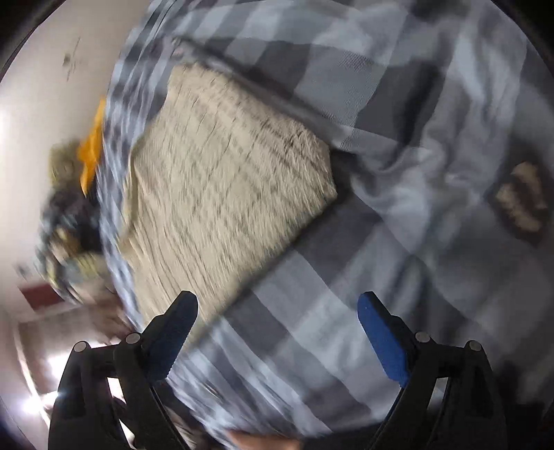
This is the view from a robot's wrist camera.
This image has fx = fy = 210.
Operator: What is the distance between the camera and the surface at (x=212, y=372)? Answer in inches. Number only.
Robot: 8.3
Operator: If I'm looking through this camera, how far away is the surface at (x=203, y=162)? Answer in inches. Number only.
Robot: 6.2
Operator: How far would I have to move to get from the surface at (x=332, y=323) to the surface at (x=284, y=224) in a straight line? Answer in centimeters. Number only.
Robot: 6.5
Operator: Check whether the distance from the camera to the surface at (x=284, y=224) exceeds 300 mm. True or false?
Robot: False.
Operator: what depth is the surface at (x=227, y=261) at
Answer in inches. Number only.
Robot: 6.1
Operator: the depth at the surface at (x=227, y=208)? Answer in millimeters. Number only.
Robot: 148
